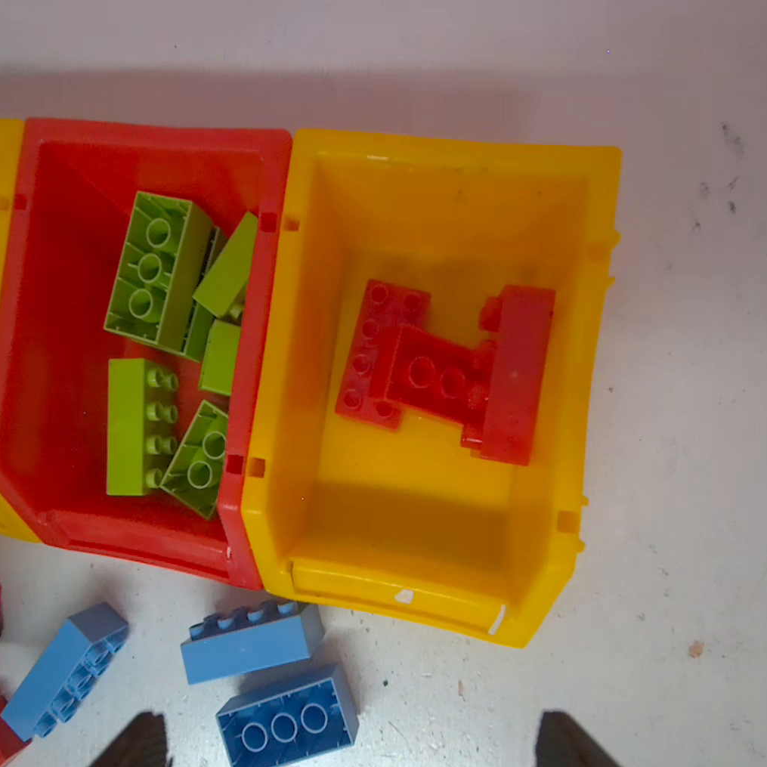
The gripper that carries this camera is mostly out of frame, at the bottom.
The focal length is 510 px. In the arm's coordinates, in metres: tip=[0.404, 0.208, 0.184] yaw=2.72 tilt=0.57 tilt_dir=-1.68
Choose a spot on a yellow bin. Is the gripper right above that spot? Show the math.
Yellow bin: at (396, 527)
Spot straight below the gripper: (398, 596)
Gap right in the picture ≈ -0.003 m
Gap up in the picture ≈ 0.025 m
Picture right, in the arm's axes = (cos(yaw), sin(yaw)) = (cos(2.72), sin(2.72)) = (-0.912, 0.409)
Picture up, in the arm's axes = (-sin(yaw), cos(yaw)) = (-0.409, -0.912)
Move = gap right × picture right + gap up × picture up = -0.003 × (-0.912, 0.409) + 0.025 × (-0.409, -0.912) = (-0.007, -0.024) m
New position = tip + move = (0.404, 0.208) + (-0.007, -0.024) = (0.397, 0.184) m
Distance to move = √((-0.007)² + (-0.024)²) = 0.025 m
Lined up (within 0.02 m)? 0.025 ≥ 0.02, so no
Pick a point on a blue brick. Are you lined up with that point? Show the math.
Blue brick: at (48, 697)
Spot straight below the gripper: (398, 596)
Gap right in the picture ≈ -0.181 m
Gap up in the picture ≈ -0.056 m
Picture right, in the arm's axes = (cos(yaw), sin(yaw)) = (cos(2.72), sin(2.72)) = (-0.912, 0.409)
Picture up, in the arm's axes = (-sin(yaw), cos(yaw)) = (-0.409, -0.912)
Move = gap right × picture right + gap up × picture up = -0.181 × (-0.912, 0.409) + (-0.056) × (-0.409, -0.912) = (0.188, -0.023) m
New position = tip + move = (0.404, 0.208) + (0.188, -0.023) = (0.592, 0.185) m
Distance to move = √(0.188² + (-0.023)²) = 0.189 m
Lined up (within 0.02 m)? 0.189 ≥ 0.02, so no
